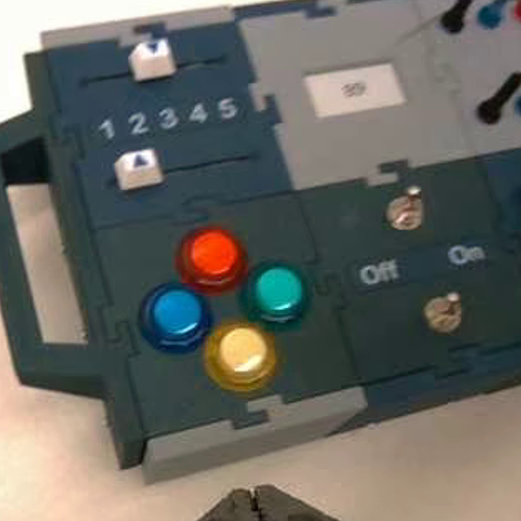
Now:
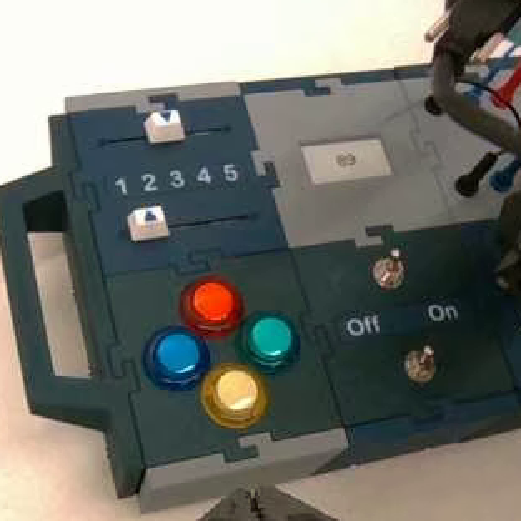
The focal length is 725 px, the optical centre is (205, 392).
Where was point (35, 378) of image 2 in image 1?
[23, 347]
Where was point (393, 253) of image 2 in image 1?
[410, 191]
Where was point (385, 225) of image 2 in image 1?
[399, 160]
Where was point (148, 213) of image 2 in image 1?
[138, 158]
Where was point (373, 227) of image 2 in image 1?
[387, 163]
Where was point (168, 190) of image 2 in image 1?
[159, 131]
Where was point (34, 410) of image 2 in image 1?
[24, 381]
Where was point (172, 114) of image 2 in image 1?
[159, 45]
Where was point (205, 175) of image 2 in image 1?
[199, 113]
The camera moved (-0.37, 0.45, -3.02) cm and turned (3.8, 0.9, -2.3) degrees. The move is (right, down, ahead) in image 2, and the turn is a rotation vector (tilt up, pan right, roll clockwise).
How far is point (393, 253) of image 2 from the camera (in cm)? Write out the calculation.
In image 1: (410, 191)
Lens distortion: small
Corrected for the turn = (410, 191) rotated by (-3.8, -0.9, 2.3) degrees = (401, 251)
Shift in x = 401 - 393 = 8 px, too small to triangulate
Depth ≈ 39.4 cm
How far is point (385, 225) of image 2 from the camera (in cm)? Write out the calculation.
In image 1: (399, 160)
Lens distortion: small
Corrected for the turn = (399, 160) rotated by (-3.8, -0.9, 2.3) degrees = (391, 220)
Shift in x = 391 - 385 = 6 px, too small to triangulate
Depth ≈ 40.1 cm
